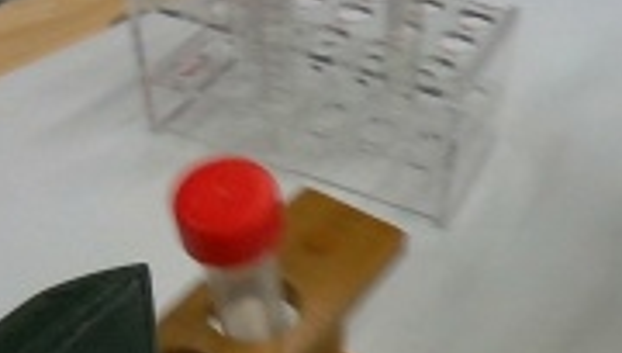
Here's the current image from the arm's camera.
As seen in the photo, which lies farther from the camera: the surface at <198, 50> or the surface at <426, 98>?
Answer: surface at <198, 50>
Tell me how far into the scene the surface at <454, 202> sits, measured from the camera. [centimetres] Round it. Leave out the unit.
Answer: 34
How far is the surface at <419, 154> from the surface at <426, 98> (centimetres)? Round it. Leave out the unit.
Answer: 3
